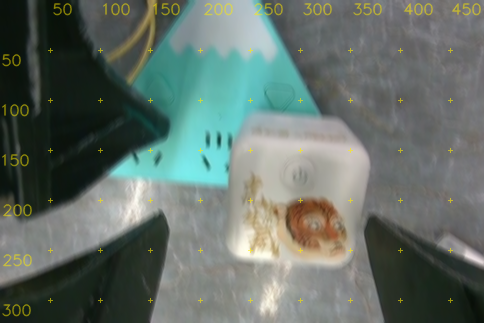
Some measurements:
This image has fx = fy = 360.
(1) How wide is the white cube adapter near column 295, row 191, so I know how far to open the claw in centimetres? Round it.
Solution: 6 cm.
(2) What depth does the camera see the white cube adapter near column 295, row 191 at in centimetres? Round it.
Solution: 15 cm.
